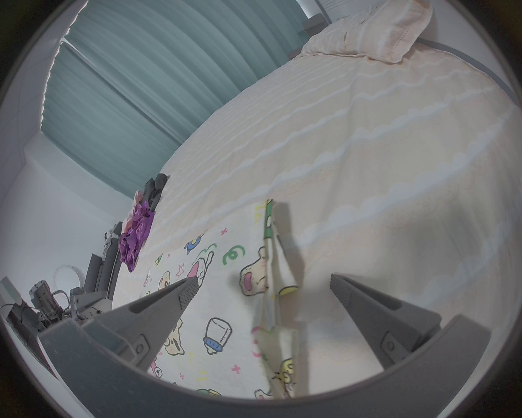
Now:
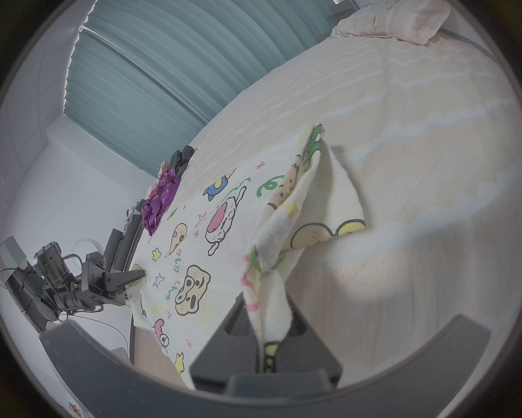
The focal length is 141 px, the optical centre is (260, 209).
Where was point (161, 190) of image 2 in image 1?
[136, 225]
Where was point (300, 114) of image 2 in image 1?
[259, 168]
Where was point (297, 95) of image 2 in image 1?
[259, 136]
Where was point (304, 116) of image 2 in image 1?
[262, 170]
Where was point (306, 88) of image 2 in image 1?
[269, 128]
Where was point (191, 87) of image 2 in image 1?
[164, 107]
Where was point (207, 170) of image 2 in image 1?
[177, 212]
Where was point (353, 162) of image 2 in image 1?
[299, 247]
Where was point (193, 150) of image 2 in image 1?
[166, 178]
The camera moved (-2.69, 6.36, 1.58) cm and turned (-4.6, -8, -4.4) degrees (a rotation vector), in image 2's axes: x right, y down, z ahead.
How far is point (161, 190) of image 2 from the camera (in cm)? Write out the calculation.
Same point in image 1: (136, 225)
Lens distortion: too large to triangulate
Estimated depth ≈ 50.5 cm
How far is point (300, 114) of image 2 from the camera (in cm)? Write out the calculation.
Same point in image 1: (259, 168)
Lens distortion: too large to triangulate
Estimated depth ≈ 18.2 cm
